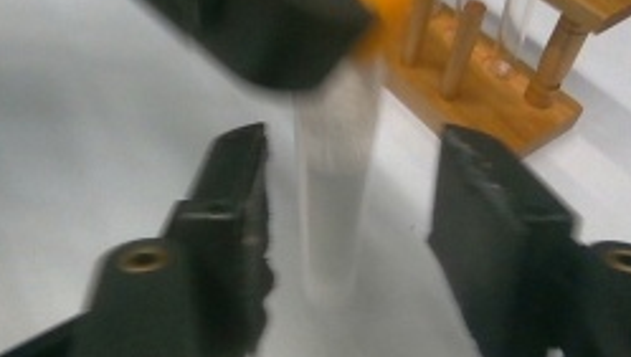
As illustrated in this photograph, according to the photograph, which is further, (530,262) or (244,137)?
(244,137)

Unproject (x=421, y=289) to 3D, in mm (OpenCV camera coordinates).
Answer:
(44, 46, 236)

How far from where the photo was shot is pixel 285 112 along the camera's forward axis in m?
0.292

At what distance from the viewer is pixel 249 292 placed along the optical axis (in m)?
0.082

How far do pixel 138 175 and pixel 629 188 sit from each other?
0.239 metres

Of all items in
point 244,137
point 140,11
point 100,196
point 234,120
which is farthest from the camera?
point 140,11

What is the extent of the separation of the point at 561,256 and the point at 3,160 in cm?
26.1

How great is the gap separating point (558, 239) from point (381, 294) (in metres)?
0.163

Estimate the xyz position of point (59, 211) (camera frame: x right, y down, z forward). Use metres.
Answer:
(-0.116, 0.015, 0.247)

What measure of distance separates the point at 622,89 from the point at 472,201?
0.919 feet

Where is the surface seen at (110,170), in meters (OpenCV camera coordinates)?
(-0.099, -0.004, 0.262)

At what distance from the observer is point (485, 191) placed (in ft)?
0.273

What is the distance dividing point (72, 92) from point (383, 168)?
17.1cm

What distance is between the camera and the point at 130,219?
0.247 m

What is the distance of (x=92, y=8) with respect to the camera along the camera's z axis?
0.332 m

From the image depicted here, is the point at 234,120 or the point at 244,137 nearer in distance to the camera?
the point at 244,137

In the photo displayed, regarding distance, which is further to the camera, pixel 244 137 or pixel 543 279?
pixel 244 137

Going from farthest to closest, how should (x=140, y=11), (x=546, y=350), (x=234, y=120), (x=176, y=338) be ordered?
(x=140, y=11) > (x=234, y=120) > (x=546, y=350) > (x=176, y=338)

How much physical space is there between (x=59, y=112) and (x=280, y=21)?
25.1 centimetres

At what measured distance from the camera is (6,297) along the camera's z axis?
22.2 cm

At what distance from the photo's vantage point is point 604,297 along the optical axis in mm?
66

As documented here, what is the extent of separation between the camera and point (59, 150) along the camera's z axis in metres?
0.267

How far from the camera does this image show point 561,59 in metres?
0.256
